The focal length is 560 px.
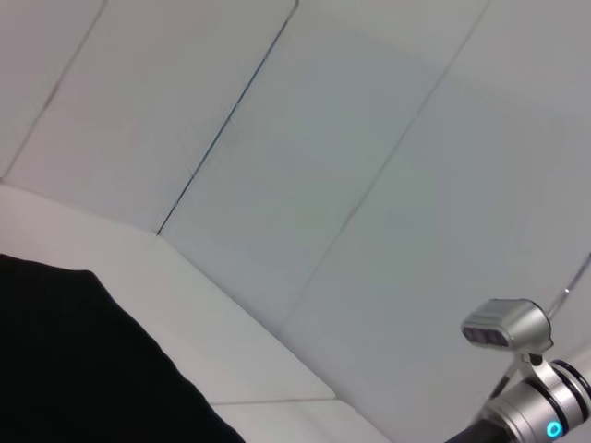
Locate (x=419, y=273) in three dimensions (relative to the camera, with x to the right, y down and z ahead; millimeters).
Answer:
(229, 86, 990)

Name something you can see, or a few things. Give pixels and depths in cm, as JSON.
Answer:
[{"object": "shirt", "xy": [73, 369], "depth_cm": 56.9}]

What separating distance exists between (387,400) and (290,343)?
214mm

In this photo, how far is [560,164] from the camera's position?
0.91 meters

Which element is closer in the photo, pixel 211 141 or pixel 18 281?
pixel 18 281

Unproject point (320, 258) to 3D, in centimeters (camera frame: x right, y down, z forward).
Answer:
(6.2, 6.6, 109.1)

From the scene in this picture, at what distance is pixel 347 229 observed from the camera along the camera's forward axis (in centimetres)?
107.3

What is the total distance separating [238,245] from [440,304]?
43.8 cm

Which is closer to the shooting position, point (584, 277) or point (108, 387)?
point (108, 387)

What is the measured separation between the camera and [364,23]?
3.691 ft

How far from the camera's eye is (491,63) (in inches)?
39.04

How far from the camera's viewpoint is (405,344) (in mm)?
980

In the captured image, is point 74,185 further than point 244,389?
Yes

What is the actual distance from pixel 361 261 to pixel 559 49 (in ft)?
1.60

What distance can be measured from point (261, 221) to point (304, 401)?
0.41m

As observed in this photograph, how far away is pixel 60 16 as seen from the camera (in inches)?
36.16

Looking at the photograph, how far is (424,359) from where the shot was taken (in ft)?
3.15

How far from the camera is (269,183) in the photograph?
117.4 centimetres
